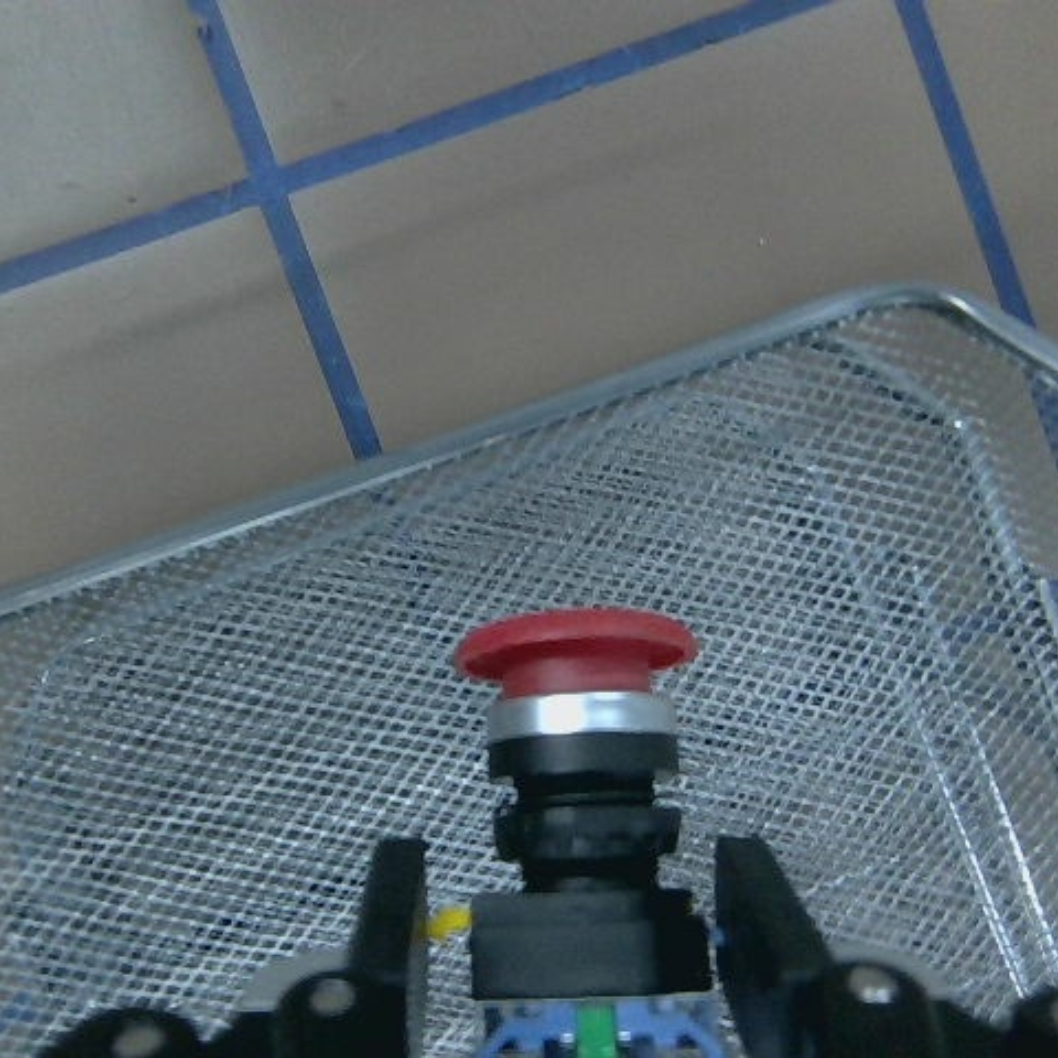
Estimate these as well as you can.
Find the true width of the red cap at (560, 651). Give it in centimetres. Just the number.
1.2

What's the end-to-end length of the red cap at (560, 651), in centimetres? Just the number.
3.7

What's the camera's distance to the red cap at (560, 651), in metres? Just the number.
0.152

